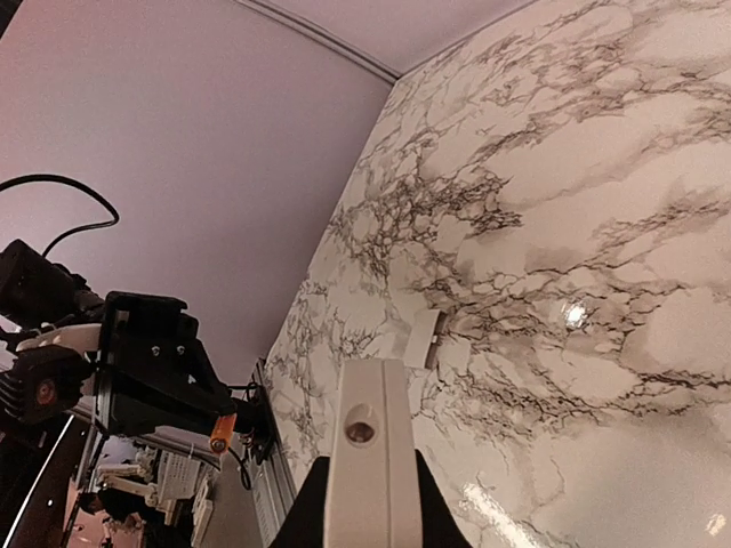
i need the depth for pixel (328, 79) About 82.3 centimetres.
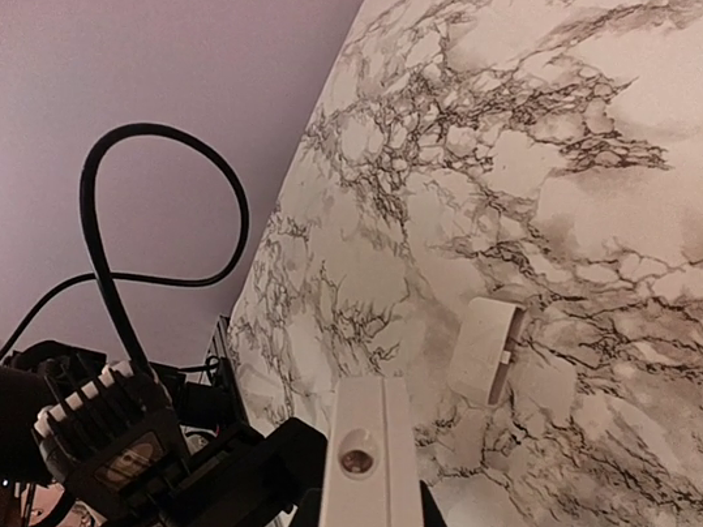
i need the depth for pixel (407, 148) About 37.4 centimetres.
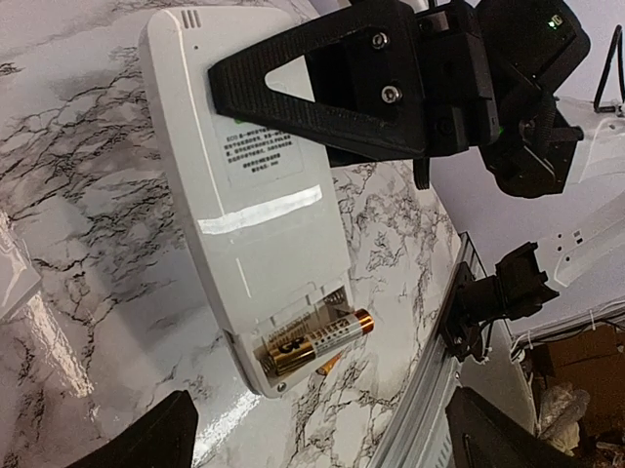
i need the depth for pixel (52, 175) About 14.1 centimetres.
